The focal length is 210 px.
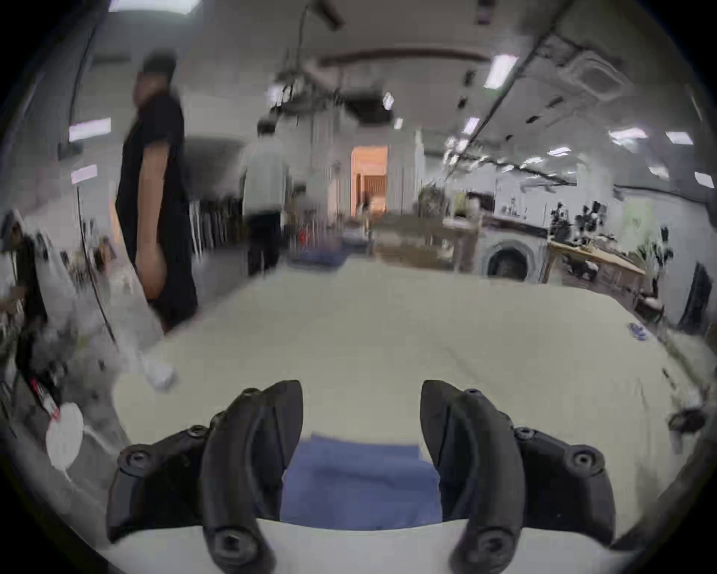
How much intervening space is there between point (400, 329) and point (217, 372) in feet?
1.554

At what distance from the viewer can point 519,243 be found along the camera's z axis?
4.169ft

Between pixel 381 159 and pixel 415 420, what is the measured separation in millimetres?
6778

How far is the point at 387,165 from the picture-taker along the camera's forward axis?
570.7 centimetres

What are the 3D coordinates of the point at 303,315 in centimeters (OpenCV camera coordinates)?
(-16.5, 8.4, 61.7)

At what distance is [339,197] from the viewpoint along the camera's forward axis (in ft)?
20.965

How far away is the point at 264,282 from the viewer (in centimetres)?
82.2

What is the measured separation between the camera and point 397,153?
5.470 meters

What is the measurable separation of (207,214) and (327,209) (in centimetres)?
339.0

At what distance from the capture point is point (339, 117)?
522.3 cm

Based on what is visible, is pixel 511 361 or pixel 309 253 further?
pixel 309 253

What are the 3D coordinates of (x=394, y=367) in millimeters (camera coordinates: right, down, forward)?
(79, 175, 443)

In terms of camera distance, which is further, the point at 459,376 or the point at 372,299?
the point at 372,299

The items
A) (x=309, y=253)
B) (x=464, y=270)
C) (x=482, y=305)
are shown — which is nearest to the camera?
(x=482, y=305)

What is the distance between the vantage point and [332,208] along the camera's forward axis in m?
6.213

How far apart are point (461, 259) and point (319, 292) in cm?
133.9

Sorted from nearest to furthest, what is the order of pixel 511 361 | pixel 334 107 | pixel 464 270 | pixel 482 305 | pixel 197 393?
pixel 197 393, pixel 511 361, pixel 482 305, pixel 464 270, pixel 334 107

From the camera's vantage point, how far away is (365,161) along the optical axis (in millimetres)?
5823

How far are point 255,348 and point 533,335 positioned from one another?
31.77 inches

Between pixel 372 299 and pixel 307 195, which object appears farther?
pixel 307 195

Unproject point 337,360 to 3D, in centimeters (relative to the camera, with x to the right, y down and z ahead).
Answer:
(-4.9, 16.3, 46.2)

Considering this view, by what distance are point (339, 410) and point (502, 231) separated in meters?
1.565

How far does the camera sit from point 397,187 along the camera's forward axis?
231.42 inches
